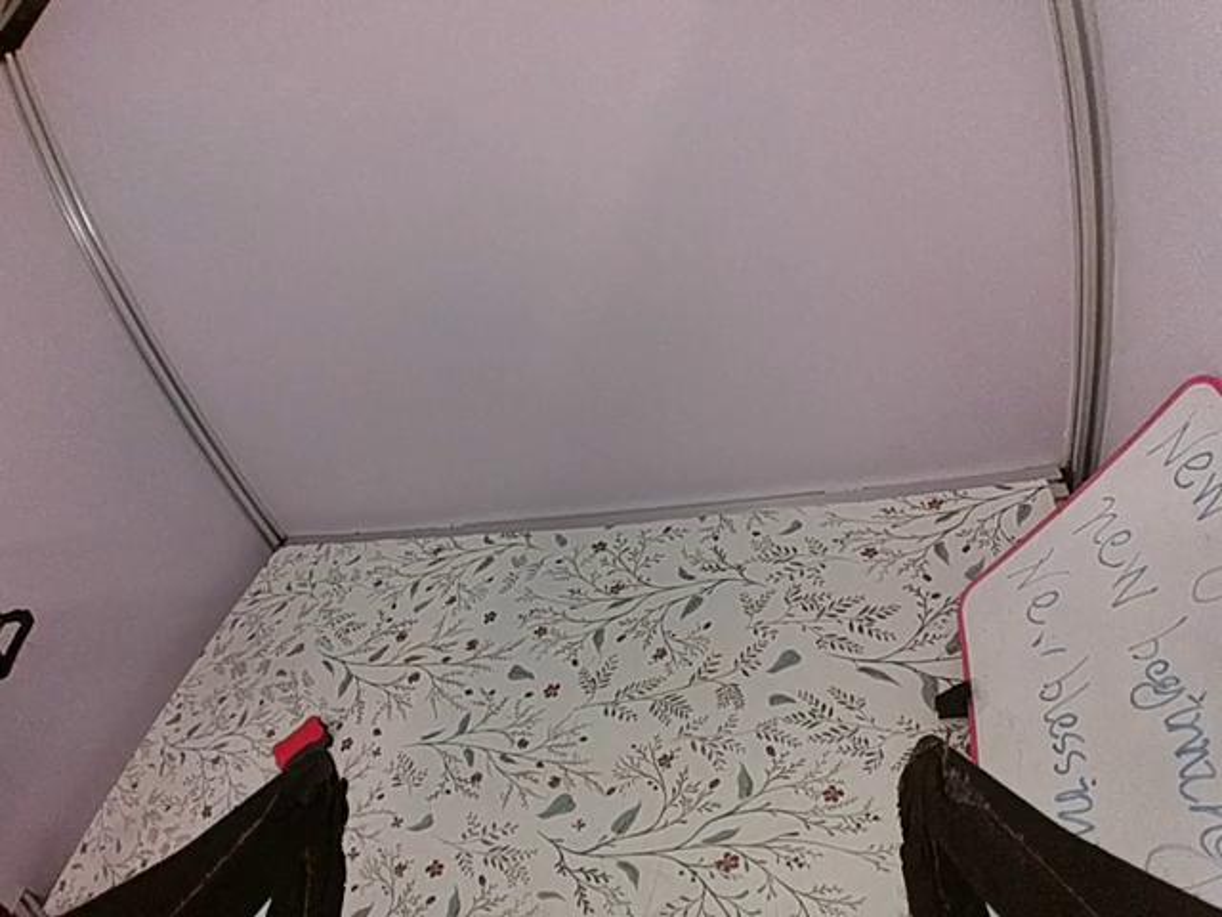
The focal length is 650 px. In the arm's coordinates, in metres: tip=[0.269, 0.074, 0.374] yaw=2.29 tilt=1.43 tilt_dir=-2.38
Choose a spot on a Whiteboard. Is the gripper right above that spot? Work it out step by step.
Whiteboard: pixel (1093, 625)
Spot straight below the gripper: below the picture
Offset right in the picture ≈ 0.230 m
Offset up in the picture ≈ 0.161 m
Picture right, in the arm's axes = (cos(yaw), sin(yaw)) = (cos(2.29), sin(2.29)) = (-0.659, 0.752)
Picture up, in the arm's axes = (-sin(yaw), cos(yaw)) = (-0.752, -0.659)
Move = offset right × picture right + offset up × picture up = 0.230 × (-0.659, 0.752) + 0.161 × (-0.752, -0.659) = (-0.273, 0.067) m
Target = tip + move = (0.269, 0.074) + (-0.273, 0.067) = (-0.004, 0.141) m
Distance to move = √((-0.273)² + 0.067²) = 0.281 m
Lined up (within 0.02 m)? 0.281 ≥ 0.02, so no
